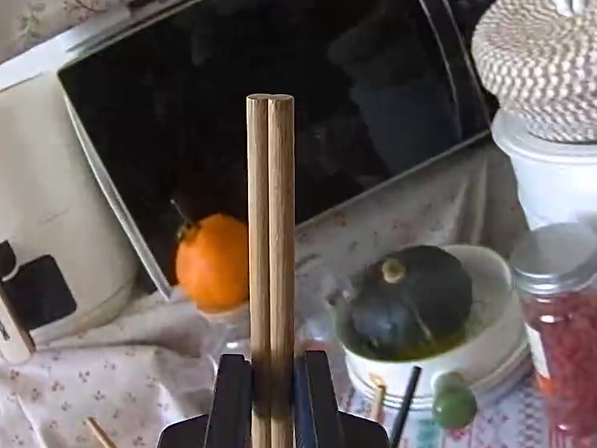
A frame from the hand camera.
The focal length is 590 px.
- To remove the green squash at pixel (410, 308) from the shot by discarding one half, right or left, which half goes?
= right
- Between the green squash and the image centre, which has the smaller pixel x-coordinate, the object or the centre?
= the centre
